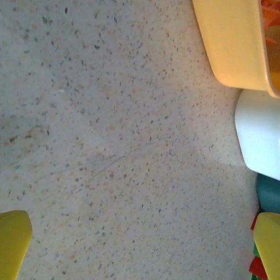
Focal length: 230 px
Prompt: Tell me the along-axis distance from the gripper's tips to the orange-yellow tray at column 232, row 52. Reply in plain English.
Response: Projected onto the approach axis, the distance from the fingertips to the orange-yellow tray at column 232, row 52 comes to 15.1 cm.

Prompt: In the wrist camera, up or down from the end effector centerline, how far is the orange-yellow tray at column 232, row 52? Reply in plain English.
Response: In the eye-in-hand camera, the up/down gap between the gripper's aim and the orange-yellow tray at column 232, row 52 is 5.0 cm up.

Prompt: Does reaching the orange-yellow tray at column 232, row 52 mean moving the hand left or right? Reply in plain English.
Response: In the photo, the orange-yellow tray at column 232, row 52 is found to the right of the gripper.

